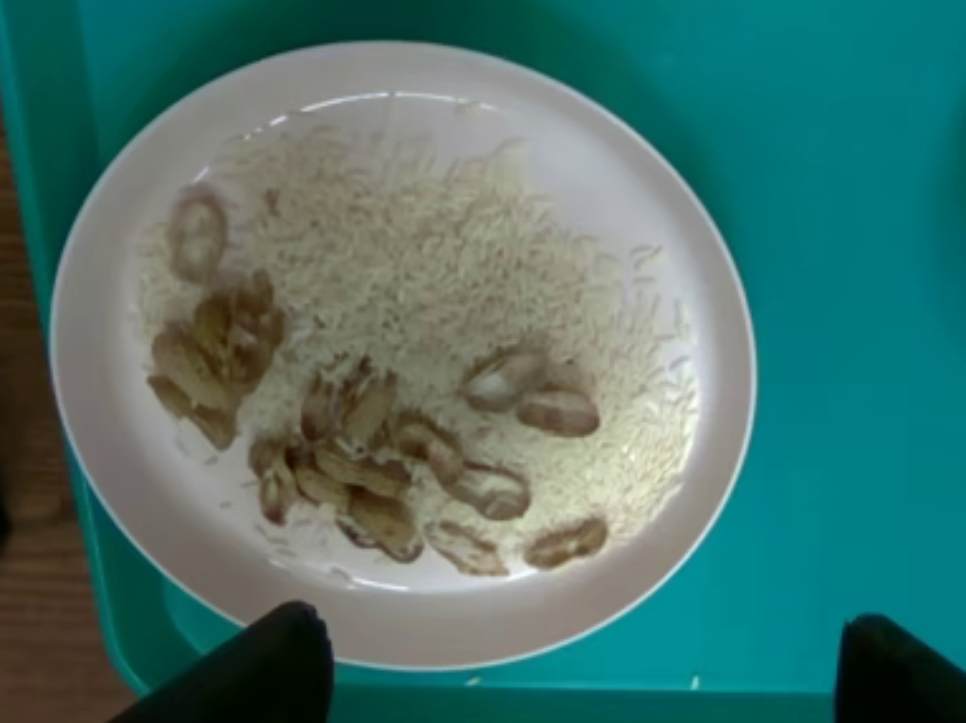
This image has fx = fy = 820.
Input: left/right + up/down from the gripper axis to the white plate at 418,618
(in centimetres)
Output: left 5.3 centimetres and down 11.9 centimetres
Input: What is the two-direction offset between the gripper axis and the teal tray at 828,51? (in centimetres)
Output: right 6.3 centimetres and up 5.0 centimetres
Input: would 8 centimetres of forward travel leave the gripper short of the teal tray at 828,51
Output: yes
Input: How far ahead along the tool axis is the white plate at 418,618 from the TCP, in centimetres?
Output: 12.8 centimetres
